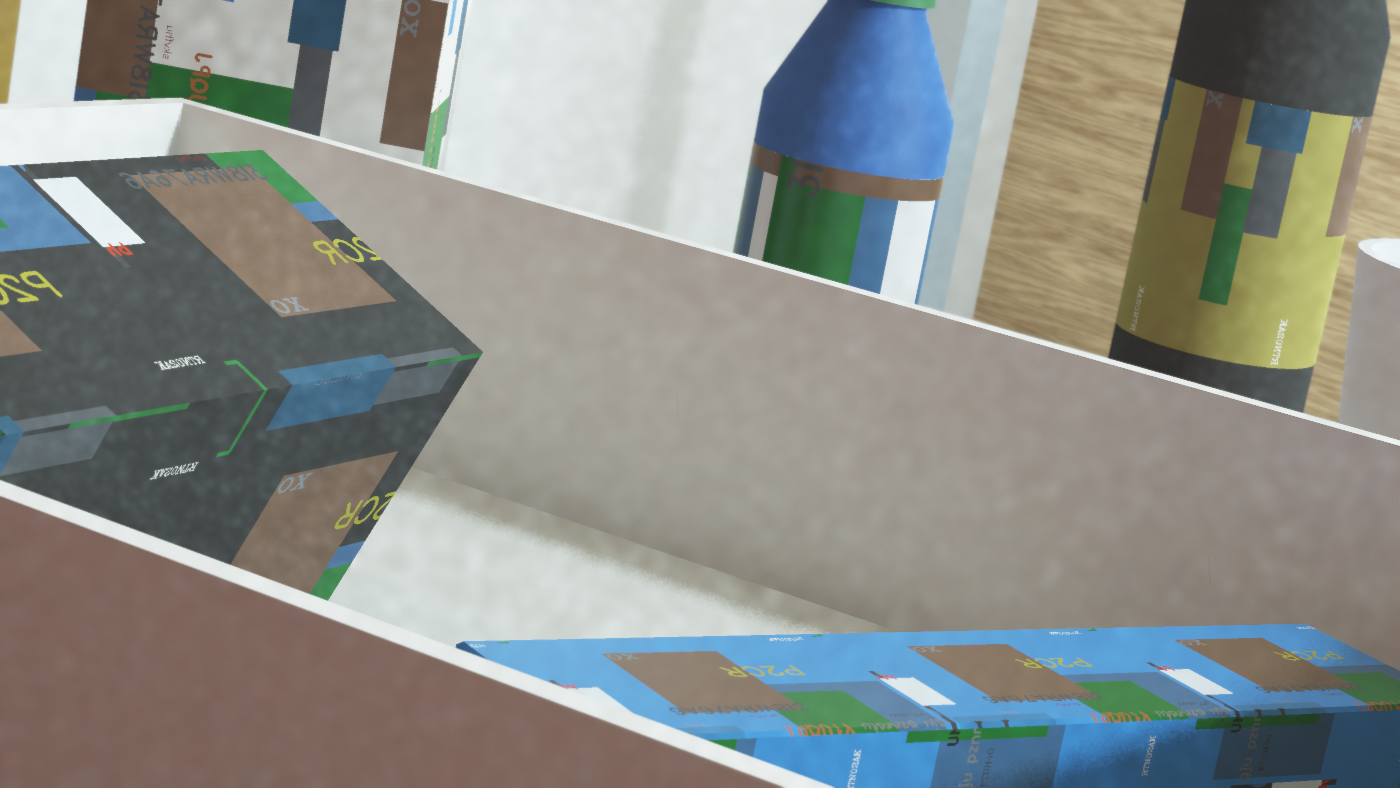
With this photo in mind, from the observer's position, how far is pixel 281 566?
553 millimetres

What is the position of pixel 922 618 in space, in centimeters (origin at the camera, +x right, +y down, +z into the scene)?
(5.0, 5.0, 66.7)

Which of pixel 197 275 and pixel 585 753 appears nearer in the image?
pixel 585 753

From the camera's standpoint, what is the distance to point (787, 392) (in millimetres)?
678

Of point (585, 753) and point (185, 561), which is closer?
point (585, 753)

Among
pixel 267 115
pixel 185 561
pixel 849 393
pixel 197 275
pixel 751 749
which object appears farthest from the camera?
pixel 267 115

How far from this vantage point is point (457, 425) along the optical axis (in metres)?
0.723

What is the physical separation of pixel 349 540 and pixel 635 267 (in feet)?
0.482

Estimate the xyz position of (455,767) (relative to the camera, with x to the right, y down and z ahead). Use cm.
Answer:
(-3.0, 4.6, 37.1)

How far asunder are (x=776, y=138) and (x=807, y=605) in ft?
0.542

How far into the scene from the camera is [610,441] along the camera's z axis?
27.65 inches

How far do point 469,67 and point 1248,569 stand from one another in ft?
10.775

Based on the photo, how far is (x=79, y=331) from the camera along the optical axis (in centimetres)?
48.2

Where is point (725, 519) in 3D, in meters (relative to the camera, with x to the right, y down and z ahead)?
(0.006, 0.029, 0.689)

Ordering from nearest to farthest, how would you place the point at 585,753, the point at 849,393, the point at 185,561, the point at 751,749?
the point at 585,753 < the point at 185,561 < the point at 751,749 < the point at 849,393

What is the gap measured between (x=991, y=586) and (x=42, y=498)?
0.297m

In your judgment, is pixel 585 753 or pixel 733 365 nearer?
pixel 585 753

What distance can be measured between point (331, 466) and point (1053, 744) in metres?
0.140

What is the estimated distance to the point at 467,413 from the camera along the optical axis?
72.1cm

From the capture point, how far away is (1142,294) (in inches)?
34.43

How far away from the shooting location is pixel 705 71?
414.8cm

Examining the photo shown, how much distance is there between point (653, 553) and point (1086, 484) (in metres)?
0.109

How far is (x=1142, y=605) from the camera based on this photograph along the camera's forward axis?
64.1cm
